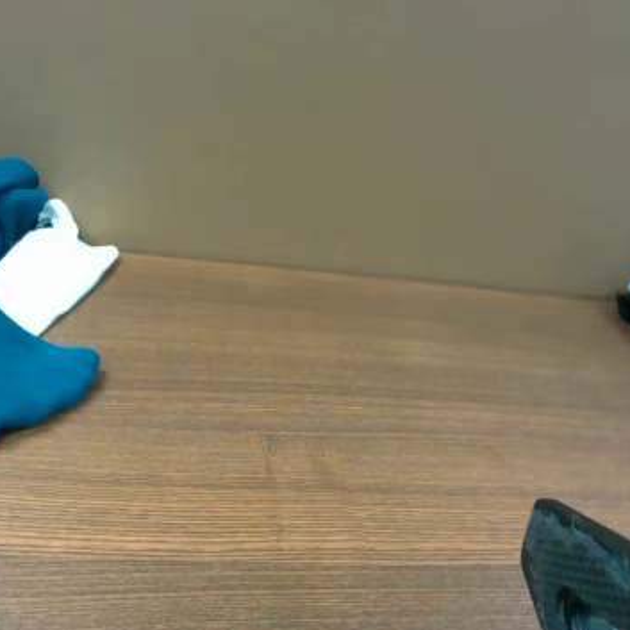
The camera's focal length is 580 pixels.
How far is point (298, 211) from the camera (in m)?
0.61
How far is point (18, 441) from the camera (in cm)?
34.6
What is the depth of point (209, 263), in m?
0.61
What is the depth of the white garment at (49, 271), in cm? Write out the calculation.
Real span ≈ 7.3 cm
Opposite edges: (17, 243), (79, 297)
Apparent span = √((79 − 17)² + (297 − 243)²) = 82 px
Distance from the camera = focal length × real span / apparent span = 580 × 7.3 / 82 = 51.6 cm
